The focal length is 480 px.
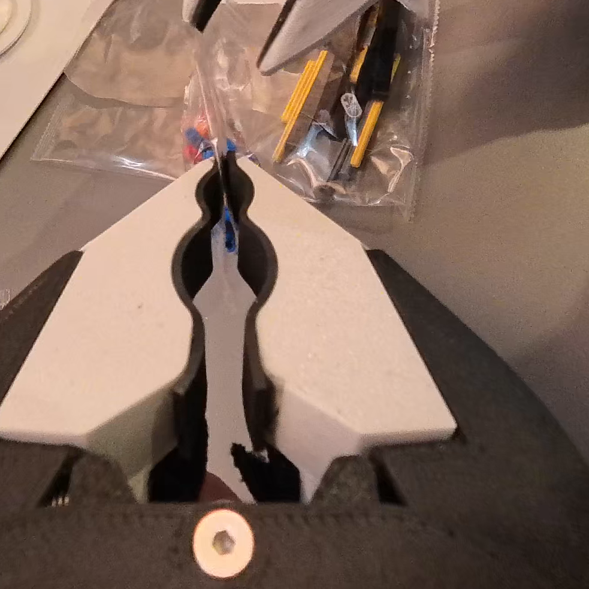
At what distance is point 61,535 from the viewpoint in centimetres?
5.2

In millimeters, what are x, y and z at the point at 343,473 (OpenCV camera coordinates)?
(5, 20, 64)

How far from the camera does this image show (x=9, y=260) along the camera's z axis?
224mm

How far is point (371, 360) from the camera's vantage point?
78 millimetres

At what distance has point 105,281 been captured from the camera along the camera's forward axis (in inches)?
3.32

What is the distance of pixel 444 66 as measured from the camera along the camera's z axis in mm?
248

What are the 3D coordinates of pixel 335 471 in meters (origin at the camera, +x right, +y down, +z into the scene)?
(0.004, 0.020, 0.065)

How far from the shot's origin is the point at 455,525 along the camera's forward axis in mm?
63

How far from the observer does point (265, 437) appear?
0.264 feet

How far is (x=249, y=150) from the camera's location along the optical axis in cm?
23.7

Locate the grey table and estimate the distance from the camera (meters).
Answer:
[585,256], 0.219 meters
